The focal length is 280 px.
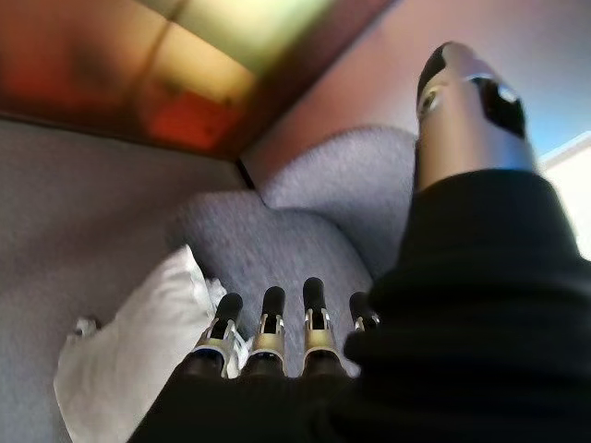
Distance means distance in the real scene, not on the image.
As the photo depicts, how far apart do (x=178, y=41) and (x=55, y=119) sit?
16.62 inches

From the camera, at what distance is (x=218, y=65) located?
0.927 metres

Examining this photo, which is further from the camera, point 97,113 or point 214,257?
point 97,113

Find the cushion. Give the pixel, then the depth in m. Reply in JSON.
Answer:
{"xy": [130, 354], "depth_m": 0.421}

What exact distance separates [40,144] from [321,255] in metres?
0.817

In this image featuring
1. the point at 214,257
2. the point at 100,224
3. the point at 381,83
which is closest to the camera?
the point at 214,257

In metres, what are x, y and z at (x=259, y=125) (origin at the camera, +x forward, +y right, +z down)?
(1.289, -0.151, -0.463)

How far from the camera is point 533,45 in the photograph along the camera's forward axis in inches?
32.66

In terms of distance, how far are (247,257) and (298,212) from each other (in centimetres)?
28.7

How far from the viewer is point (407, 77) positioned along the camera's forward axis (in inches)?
39.87

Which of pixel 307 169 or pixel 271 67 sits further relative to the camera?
pixel 271 67

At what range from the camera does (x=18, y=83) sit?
2.265 feet

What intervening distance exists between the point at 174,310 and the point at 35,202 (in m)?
0.539

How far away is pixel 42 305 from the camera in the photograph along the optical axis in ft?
1.947

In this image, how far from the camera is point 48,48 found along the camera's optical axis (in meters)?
0.660

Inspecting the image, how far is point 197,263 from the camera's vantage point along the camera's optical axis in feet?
1.749

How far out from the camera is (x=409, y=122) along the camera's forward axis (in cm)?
102.1

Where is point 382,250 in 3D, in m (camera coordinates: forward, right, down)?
(0.944, 0.301, 0.082)
